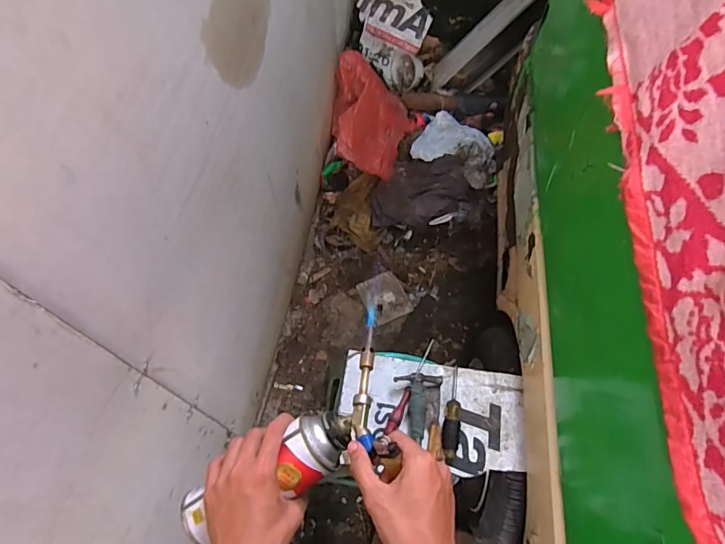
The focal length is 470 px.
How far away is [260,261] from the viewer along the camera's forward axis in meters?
1.066

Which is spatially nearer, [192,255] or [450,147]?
[192,255]

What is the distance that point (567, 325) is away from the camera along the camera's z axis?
34.78 inches

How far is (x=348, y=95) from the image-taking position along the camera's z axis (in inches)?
59.71

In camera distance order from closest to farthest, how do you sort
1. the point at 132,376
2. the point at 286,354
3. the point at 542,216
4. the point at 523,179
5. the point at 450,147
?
the point at 132,376 < the point at 542,216 < the point at 523,179 < the point at 286,354 < the point at 450,147

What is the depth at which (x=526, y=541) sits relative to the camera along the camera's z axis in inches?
32.55

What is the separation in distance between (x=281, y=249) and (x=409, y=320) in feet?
1.760

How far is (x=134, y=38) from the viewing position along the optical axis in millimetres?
506

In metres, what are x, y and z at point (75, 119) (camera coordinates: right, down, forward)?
(-0.270, -0.143, 0.439)

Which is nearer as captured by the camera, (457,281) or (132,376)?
(132,376)

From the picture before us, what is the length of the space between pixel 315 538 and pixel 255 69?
1.175 meters

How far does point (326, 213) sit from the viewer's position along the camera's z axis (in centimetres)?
163.8

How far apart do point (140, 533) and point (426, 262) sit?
1142mm

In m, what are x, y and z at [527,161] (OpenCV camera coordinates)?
(0.356, -0.238, 1.005)

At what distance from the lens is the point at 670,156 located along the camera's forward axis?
53.1 centimetres

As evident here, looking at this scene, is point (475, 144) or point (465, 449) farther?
point (475, 144)

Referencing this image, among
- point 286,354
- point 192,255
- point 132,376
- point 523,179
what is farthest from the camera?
point 286,354

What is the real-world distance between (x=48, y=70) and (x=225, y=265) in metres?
0.501

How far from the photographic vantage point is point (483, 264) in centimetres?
159.6

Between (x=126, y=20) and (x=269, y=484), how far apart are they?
494mm

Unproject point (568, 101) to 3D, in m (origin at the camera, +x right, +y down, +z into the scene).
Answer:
(0.385, -0.319, 0.871)

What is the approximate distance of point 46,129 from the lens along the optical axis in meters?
0.406

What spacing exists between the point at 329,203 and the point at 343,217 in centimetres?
7.5
